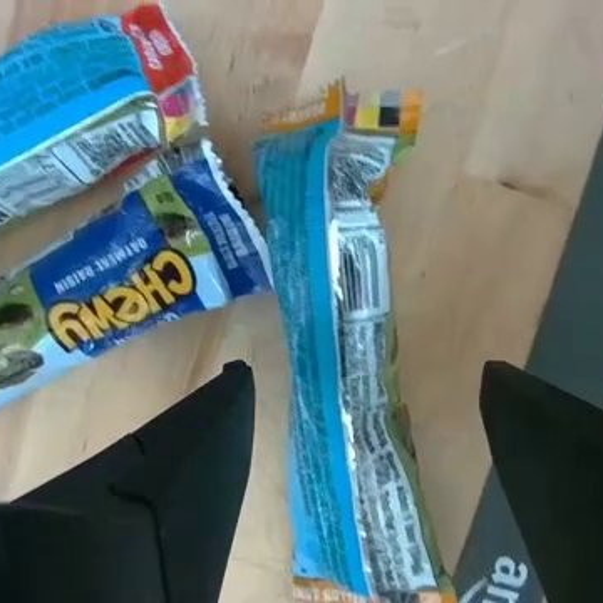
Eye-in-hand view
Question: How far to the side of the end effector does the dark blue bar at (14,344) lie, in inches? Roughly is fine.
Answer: Probably 3 in left.

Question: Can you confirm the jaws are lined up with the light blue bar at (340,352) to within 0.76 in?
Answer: yep

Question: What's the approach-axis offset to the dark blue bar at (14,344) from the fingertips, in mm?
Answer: Roughly 14 mm ahead of the tips.

